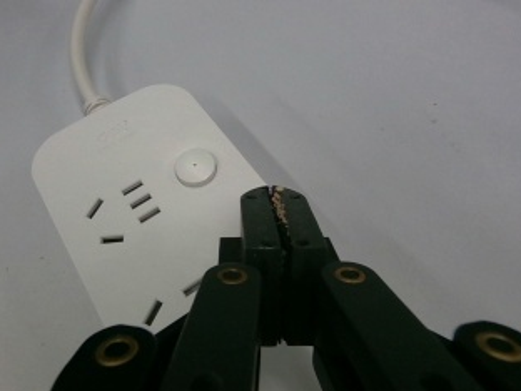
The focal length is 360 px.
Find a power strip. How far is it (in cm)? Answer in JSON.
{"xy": [142, 174], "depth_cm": 12.6}
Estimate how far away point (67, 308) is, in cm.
13.5
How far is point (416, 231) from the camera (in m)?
0.144
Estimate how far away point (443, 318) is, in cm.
12.9
